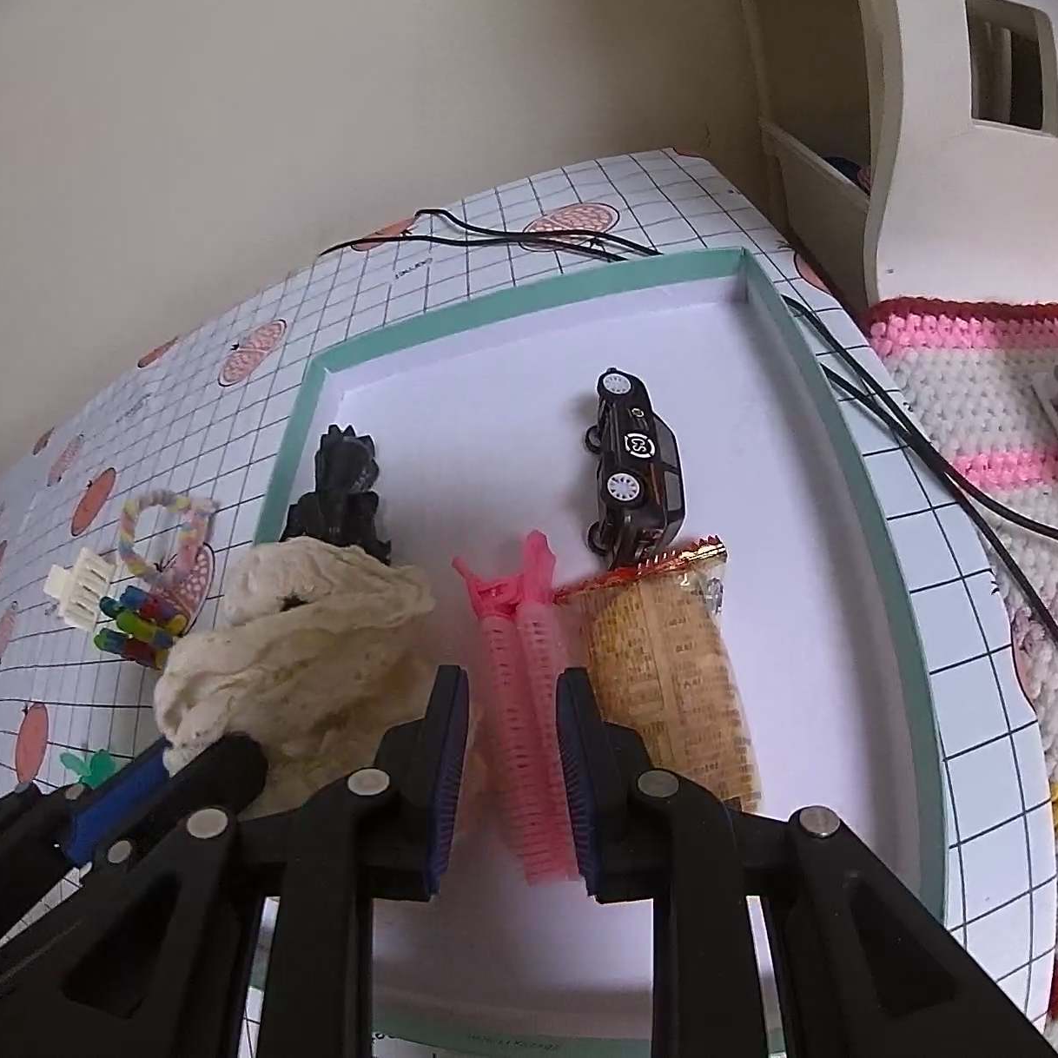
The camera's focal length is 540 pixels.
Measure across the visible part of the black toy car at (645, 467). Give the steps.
Actual size ≈ 2.8 cm
Edges: (595, 468), (681, 467)
Apparent size = √((681 - 595)² + (468 - 467)²) = 86 px
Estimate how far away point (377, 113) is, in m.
0.34
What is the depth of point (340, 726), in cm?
13.3
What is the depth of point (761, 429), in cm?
18.6
